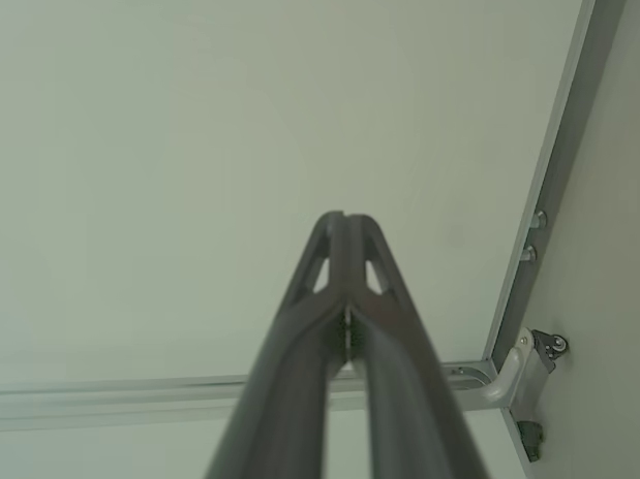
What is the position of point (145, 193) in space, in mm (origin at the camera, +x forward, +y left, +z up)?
(851, 292, 77)

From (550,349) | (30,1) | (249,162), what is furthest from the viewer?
(550,349)

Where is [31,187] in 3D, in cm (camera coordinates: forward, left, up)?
(82.8, 47.2, 8.5)

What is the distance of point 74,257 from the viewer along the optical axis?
3.031 feet

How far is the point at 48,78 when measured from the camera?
720 millimetres

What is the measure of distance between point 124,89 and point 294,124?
258 millimetres

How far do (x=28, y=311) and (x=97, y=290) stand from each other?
15.0 centimetres

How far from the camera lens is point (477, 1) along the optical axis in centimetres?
68.7

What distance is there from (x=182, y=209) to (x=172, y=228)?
0.05 m

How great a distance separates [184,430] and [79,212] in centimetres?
47.2

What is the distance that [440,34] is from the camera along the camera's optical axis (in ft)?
2.34

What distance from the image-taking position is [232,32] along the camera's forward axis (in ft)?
2.28

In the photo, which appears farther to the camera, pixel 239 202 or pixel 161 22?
pixel 239 202

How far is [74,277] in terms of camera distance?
0.95 m

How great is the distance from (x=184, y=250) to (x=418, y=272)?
17.41 inches

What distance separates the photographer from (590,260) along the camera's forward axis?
84.7 cm

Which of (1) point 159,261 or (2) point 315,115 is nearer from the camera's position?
(2) point 315,115

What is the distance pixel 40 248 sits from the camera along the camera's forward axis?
90.7 centimetres

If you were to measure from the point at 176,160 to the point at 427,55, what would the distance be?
428mm

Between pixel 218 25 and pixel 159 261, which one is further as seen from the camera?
pixel 159 261

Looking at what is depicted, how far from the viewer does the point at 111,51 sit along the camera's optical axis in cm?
70.3

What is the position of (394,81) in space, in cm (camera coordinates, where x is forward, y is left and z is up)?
(75.5, -11.3, 24.1)

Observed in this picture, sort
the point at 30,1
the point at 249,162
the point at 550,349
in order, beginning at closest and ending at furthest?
the point at 30,1 < the point at 249,162 < the point at 550,349
